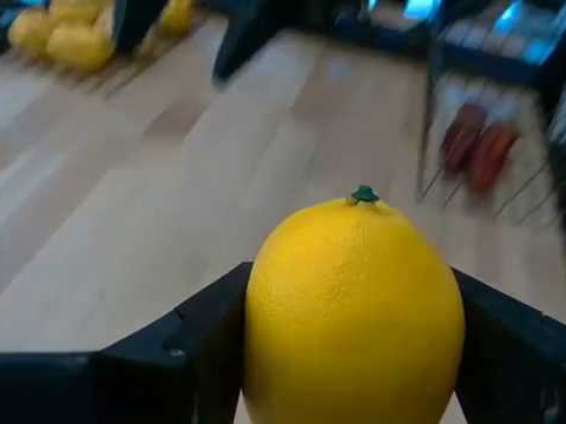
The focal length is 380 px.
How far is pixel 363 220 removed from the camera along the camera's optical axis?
0.263 feet

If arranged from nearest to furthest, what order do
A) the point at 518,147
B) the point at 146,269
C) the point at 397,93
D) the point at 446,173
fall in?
1. the point at 146,269
2. the point at 446,173
3. the point at 518,147
4. the point at 397,93

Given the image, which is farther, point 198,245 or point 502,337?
point 198,245

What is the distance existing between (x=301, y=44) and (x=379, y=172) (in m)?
0.268

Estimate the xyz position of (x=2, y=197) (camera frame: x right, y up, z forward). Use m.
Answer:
(-0.256, 0.013, 0.357)

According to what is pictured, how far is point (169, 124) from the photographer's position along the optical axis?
43.8 cm

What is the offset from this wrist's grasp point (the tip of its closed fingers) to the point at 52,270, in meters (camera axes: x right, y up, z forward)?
(-0.203, -0.028, 0.209)

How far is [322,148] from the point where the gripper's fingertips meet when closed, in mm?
340

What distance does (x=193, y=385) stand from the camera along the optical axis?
61 mm

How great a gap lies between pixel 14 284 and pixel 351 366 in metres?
0.329

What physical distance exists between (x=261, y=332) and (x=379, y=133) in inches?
16.52

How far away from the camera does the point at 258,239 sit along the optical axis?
1.160 ft

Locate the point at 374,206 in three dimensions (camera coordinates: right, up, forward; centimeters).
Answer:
(2.1, 0.1, 8.6)

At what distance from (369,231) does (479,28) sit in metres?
0.687

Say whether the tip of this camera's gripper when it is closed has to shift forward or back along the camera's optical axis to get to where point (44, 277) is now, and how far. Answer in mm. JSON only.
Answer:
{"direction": "forward", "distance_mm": 204}

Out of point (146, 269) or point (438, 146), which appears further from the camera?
point (438, 146)

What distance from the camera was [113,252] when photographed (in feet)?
1.090

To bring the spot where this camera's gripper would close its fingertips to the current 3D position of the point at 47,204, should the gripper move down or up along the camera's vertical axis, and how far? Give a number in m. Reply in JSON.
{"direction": "up", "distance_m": 0.027}

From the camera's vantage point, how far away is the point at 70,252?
1.078ft

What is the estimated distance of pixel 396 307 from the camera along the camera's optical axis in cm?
7.0

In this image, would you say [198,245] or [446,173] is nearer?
[198,245]

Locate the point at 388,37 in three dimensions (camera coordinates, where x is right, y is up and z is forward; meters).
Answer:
(0.161, 0.266, 0.575)

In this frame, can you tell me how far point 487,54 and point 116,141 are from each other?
538mm

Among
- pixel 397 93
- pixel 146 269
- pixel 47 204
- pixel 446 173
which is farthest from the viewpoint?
pixel 397 93

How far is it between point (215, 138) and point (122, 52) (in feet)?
0.660

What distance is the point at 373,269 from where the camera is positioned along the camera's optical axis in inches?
2.86

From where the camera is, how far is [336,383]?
0.226ft
